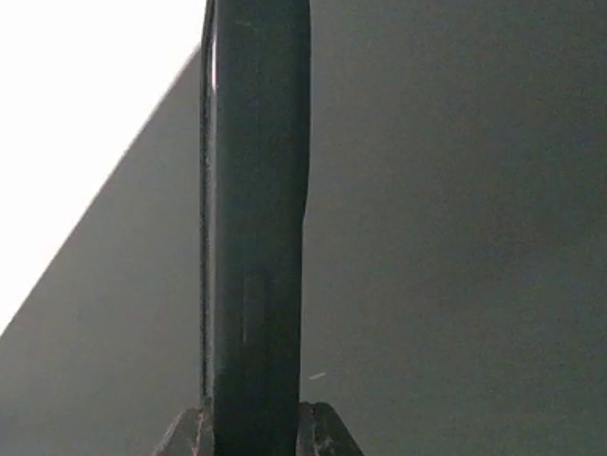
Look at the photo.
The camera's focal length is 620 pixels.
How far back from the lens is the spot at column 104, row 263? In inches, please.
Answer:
19.7
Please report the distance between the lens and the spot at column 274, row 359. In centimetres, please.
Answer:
7.8
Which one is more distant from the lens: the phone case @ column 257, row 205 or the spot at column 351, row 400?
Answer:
spot at column 351, row 400
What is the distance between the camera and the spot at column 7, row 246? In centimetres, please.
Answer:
57.0
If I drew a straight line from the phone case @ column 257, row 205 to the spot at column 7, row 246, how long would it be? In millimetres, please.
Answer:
569
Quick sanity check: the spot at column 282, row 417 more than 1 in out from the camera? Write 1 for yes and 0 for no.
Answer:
1
